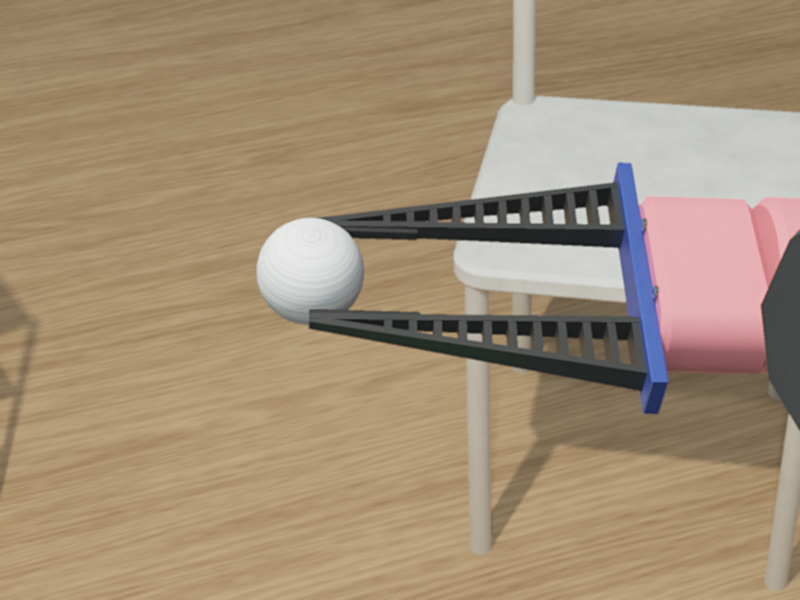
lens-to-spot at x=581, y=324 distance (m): 0.54
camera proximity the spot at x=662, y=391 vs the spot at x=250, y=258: spot at x=662, y=391
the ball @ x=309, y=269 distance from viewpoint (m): 0.54
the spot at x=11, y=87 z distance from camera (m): 3.08
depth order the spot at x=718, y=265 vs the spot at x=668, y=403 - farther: spot at x=668, y=403
